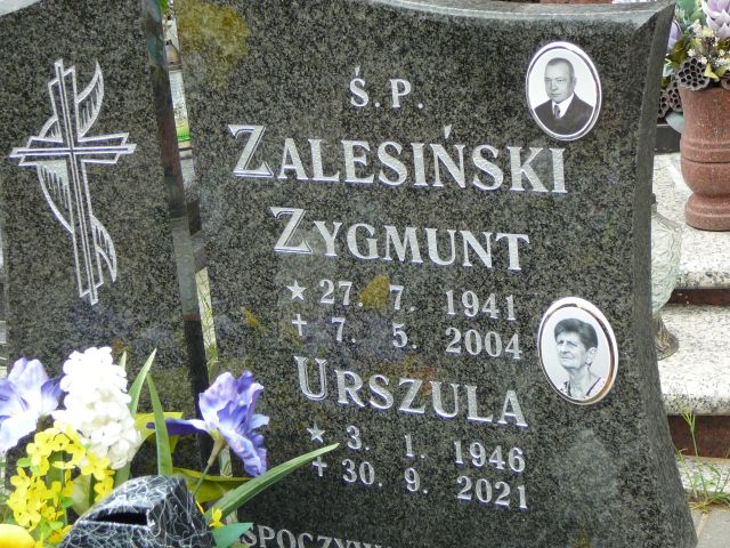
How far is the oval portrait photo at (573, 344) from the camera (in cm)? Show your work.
Opposite edges: (580, 297), (580, 405)
True span ≈ 11.6 cm
Apparent span = 405 − 297 = 108 px
Focal length ≈ 1620 px
Distance = focal length × true span ÷ apparent span = 1620 × 11.6 ÷ 108 = 174.0 cm
